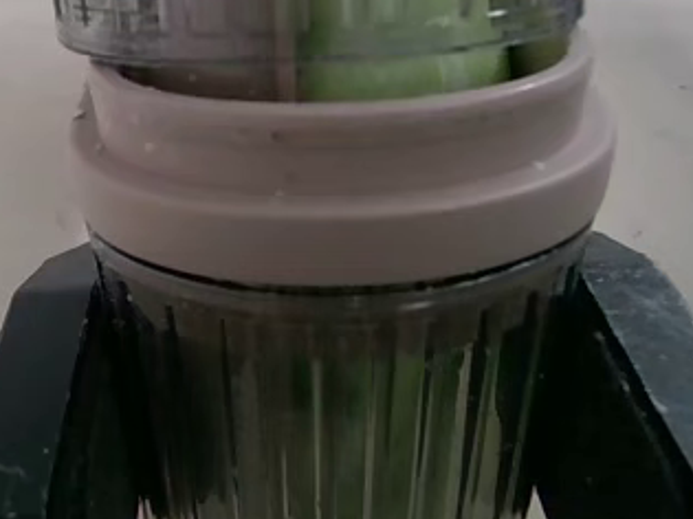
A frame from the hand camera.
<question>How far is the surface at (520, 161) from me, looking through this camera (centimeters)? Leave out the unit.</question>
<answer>6.2</answer>
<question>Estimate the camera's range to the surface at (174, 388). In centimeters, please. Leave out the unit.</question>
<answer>7.0</answer>
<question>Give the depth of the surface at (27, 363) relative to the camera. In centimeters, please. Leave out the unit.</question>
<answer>6.5</answer>
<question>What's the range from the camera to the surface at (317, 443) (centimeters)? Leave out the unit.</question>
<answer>6.9</answer>
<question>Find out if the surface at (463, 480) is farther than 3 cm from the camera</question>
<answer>yep</answer>
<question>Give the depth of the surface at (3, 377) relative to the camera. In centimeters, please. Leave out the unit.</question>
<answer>6.4</answer>
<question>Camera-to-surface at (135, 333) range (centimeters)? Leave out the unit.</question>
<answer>7.0</answer>
